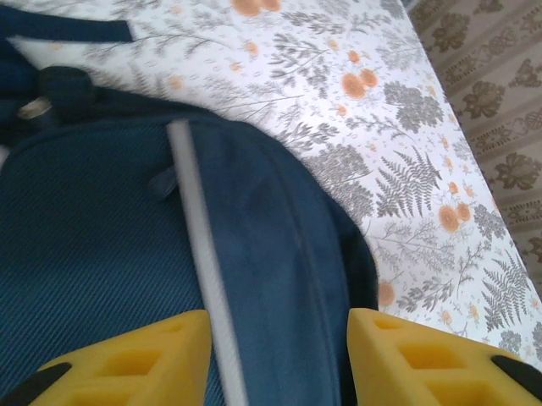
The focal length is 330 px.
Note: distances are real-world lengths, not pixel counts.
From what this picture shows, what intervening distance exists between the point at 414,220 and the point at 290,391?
33.6 centimetres

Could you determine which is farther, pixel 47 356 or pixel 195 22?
pixel 195 22

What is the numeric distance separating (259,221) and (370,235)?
0.818ft

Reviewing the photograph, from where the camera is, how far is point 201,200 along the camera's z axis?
0.19m

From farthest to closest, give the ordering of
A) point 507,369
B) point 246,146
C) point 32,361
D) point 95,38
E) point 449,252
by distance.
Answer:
point 449,252
point 95,38
point 246,146
point 32,361
point 507,369

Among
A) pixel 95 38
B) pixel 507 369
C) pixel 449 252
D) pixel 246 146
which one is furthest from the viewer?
pixel 449 252

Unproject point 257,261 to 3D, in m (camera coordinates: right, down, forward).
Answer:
(-0.009, 0.033, 0.186)

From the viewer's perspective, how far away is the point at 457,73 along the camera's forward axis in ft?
2.00

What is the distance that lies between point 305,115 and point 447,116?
29.7 cm

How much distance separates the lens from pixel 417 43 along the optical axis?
0.58 m

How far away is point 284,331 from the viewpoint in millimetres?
181

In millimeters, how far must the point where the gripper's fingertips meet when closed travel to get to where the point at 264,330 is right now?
91

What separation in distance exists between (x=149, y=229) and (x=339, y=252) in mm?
120

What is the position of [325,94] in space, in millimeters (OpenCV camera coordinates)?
(69, -146, 439)

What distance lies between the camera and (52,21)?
11.94 inches

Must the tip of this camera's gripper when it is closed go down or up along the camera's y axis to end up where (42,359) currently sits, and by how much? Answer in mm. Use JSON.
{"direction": "down", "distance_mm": 37}

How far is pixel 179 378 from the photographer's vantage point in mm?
66

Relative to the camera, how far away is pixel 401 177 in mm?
461

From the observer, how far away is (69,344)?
0.506 ft

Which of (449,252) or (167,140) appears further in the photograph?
(449,252)

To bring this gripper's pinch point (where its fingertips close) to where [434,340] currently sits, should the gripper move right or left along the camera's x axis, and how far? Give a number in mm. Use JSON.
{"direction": "right", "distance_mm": 33}

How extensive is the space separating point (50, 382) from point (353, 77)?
49.3cm

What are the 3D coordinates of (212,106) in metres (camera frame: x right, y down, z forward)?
(-0.067, -0.105, 0.356)

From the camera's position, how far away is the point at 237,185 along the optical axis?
0.19 m

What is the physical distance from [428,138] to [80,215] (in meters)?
0.50

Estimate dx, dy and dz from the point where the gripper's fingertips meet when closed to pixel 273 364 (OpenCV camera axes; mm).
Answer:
(-2, 52, 82)

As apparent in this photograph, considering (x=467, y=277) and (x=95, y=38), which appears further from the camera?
(x=467, y=277)
